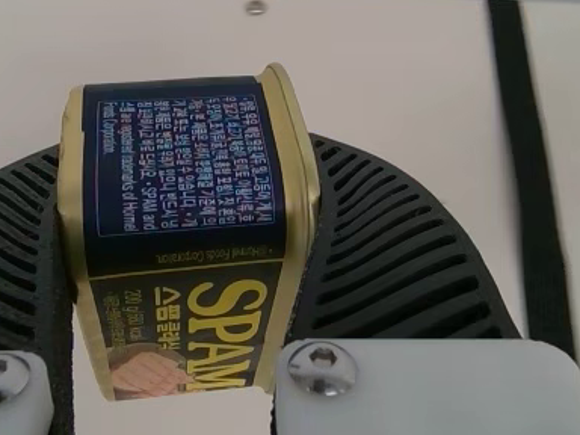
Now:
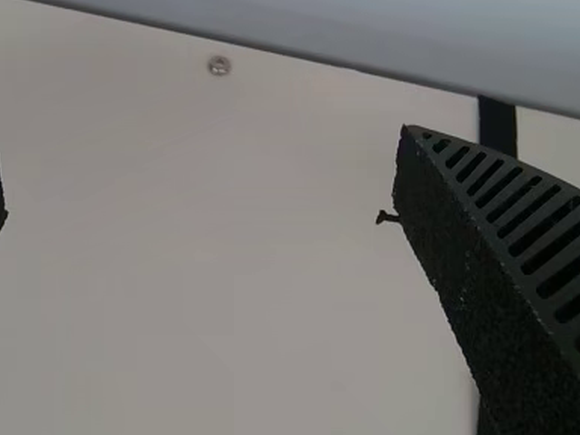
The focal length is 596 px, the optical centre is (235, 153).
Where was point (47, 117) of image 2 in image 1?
[119, 67]
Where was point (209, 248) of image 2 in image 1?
hidden
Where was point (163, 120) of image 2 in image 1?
[215, 55]
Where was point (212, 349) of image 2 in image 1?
hidden
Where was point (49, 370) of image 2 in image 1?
hidden
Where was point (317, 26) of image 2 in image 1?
out of view
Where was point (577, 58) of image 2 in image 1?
out of view
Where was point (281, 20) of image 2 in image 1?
out of view
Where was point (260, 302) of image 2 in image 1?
hidden
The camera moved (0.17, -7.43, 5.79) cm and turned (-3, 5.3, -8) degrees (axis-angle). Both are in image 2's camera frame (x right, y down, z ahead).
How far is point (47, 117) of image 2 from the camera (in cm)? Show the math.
Same point in image 1: (119, 67)
Lens distortion: small
Without the rotation = (119, 67) rotated by (3, -5.3, 8) degrees = (75, 13)
Disparity in y = 13 - 117 = -104 px
Pixels from centre = 13 - 153 = -140 px
Depth = (focal length * move down - pixels from centre * move ahead) / disparity = (596 * (-7.43) - (-140) * 5.79) / (-104) = (-4428.28 - (-810.6)) / (-104) = -3617.68 / (-104) = 34.8 cm
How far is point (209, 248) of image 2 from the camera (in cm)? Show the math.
Same point in image 1: hidden, so can't triangulate
Depth by eye ~ 31.7 cm
